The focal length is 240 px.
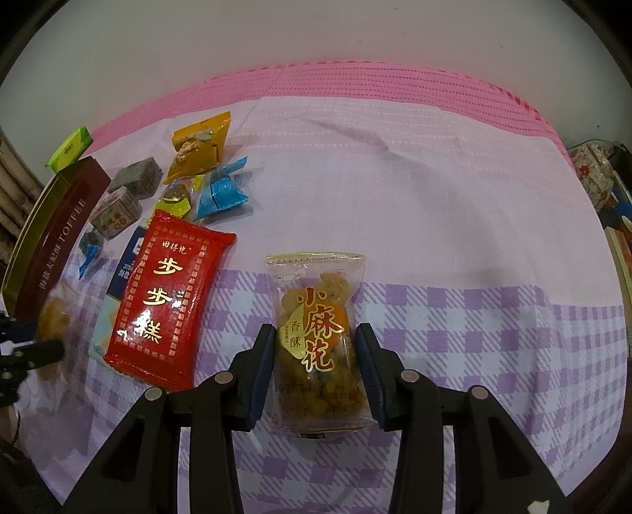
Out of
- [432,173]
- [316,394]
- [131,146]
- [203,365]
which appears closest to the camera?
[316,394]

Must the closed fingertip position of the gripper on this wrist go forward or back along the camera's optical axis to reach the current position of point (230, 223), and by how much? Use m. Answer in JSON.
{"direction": "forward", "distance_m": 0.031}

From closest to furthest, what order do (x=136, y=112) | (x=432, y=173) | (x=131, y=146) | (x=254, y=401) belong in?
1. (x=254, y=401)
2. (x=432, y=173)
3. (x=131, y=146)
4. (x=136, y=112)

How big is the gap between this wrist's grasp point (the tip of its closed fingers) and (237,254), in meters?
0.07

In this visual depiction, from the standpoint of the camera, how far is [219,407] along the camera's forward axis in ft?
0.20

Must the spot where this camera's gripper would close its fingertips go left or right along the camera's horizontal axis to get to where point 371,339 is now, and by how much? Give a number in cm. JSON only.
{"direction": "right", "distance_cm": 2.2}

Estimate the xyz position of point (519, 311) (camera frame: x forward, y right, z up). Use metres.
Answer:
(0.117, 0.133, -0.028)

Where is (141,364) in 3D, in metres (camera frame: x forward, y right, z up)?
(0.105, -0.100, -0.054)

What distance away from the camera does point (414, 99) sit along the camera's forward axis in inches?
9.11

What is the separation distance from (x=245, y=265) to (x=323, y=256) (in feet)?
0.17

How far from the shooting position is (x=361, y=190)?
166 millimetres

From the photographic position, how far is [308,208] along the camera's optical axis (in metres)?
0.16

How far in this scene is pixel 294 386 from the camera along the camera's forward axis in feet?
0.31

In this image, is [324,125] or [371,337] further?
[324,125]

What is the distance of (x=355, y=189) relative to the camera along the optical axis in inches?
6.54

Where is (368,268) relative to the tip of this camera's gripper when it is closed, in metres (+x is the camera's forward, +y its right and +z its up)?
(0.010, 0.029, 0.037)

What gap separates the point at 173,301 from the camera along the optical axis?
0.12 metres

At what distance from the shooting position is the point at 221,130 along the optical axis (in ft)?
0.55

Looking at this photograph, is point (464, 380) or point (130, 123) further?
point (130, 123)

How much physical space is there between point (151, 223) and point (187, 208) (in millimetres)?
31

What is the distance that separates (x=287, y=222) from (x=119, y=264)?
13.0 centimetres

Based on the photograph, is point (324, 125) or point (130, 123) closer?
point (324, 125)

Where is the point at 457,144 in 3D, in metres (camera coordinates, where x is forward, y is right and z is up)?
(0.188, 0.139, 0.123)

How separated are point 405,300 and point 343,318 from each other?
4.4cm

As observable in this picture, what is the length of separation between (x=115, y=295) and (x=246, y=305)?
100 millimetres

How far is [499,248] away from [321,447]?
6.69 inches

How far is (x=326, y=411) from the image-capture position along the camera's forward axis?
0.09 m
